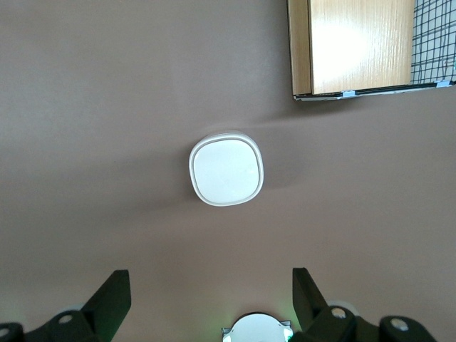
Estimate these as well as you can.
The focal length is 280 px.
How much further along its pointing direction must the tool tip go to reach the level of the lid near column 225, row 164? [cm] 35.0 centimeters
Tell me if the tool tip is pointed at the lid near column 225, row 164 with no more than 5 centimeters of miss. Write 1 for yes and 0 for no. 1
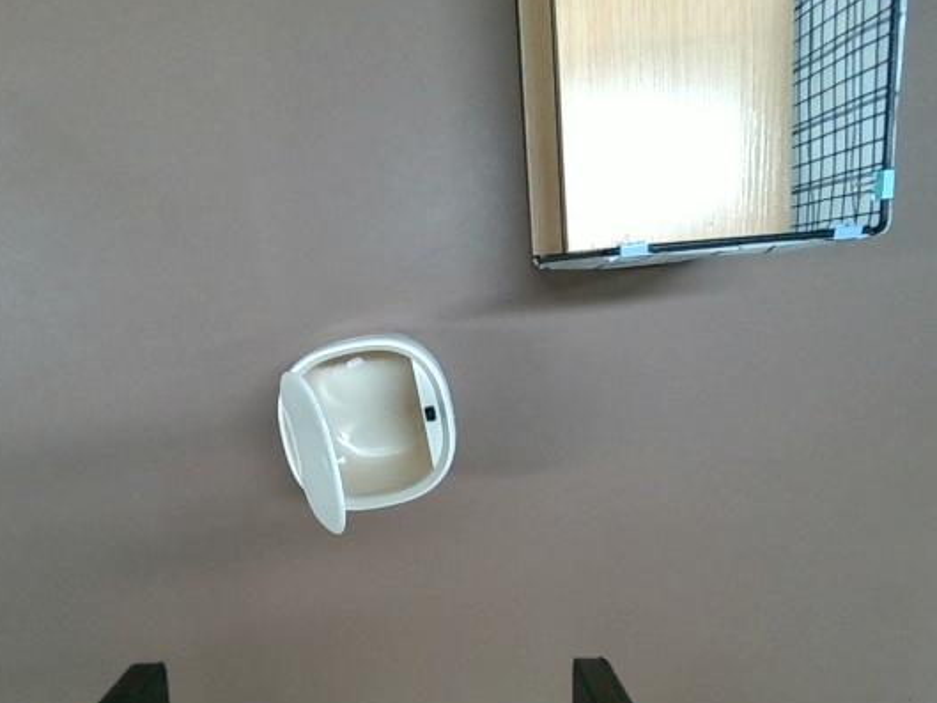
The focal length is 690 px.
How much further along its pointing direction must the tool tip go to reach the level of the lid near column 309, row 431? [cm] 37.0 centimeters
